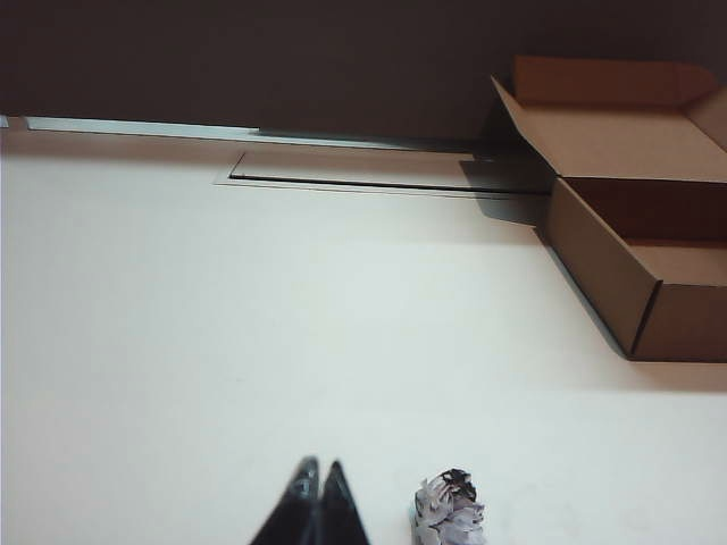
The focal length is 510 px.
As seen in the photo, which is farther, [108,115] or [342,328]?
[108,115]

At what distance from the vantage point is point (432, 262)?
17.97 inches

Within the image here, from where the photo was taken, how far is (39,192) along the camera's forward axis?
1.796 ft

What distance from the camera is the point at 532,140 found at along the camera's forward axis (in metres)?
0.489

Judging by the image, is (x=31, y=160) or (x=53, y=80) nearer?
(x=31, y=160)

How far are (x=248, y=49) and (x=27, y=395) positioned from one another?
498 mm

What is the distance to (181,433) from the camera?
28.4 cm

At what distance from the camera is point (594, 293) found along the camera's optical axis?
0.402m

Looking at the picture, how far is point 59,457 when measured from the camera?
26.8cm

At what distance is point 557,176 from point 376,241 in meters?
0.179

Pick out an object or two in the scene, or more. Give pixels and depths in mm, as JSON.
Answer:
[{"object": "box", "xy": [636, 217], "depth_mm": 501}, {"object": "paper ball", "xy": [449, 513], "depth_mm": 232}]

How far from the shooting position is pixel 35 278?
408mm

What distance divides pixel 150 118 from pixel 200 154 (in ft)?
0.353

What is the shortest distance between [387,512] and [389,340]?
131 mm

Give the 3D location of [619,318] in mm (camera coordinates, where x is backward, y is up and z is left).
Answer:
(-366, -31, -174)

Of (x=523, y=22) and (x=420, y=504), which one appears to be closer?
(x=420, y=504)

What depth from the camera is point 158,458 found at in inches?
10.61

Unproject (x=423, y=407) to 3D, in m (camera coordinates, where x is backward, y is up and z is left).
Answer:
(-0.308, -0.080, -0.030)
